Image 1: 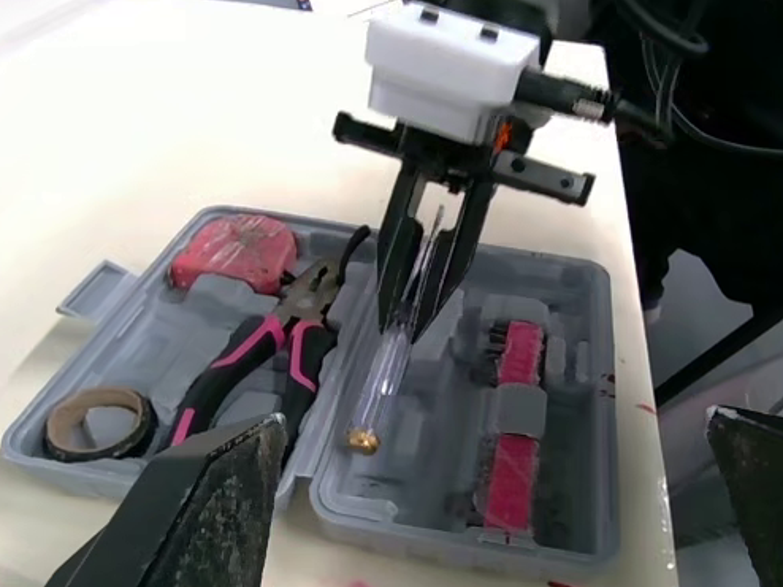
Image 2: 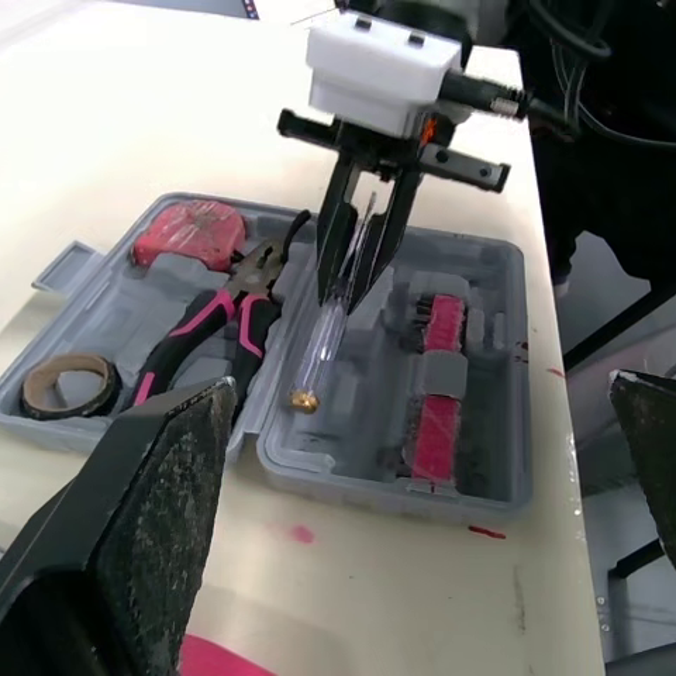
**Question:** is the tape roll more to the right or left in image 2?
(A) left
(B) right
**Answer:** A

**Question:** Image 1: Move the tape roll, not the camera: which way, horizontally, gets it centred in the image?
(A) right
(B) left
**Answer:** A

